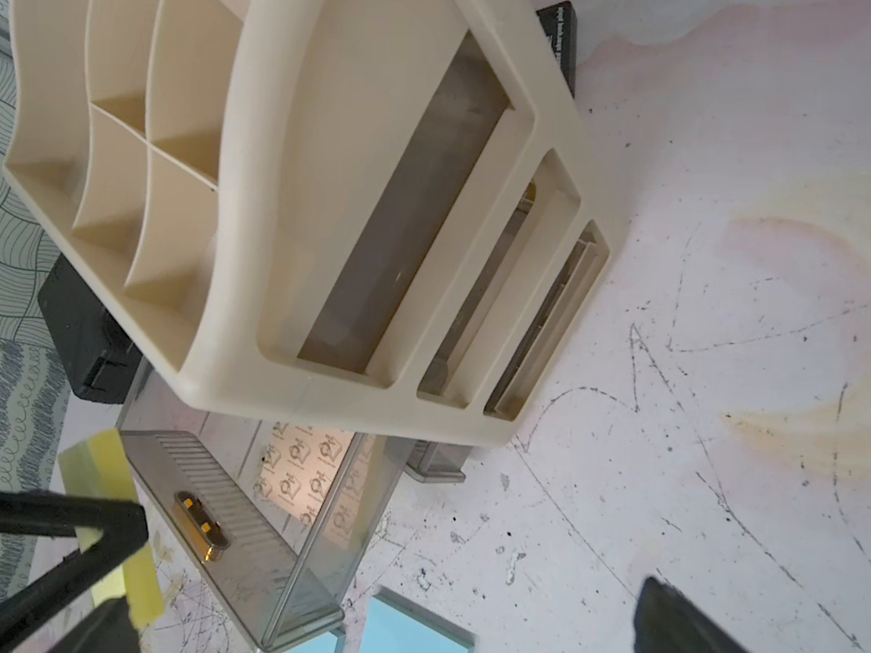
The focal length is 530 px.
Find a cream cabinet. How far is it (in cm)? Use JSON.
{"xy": [328, 107], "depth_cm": 14.4}
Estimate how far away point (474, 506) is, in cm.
35.6
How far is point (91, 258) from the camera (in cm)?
19.9
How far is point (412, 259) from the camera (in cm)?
21.3
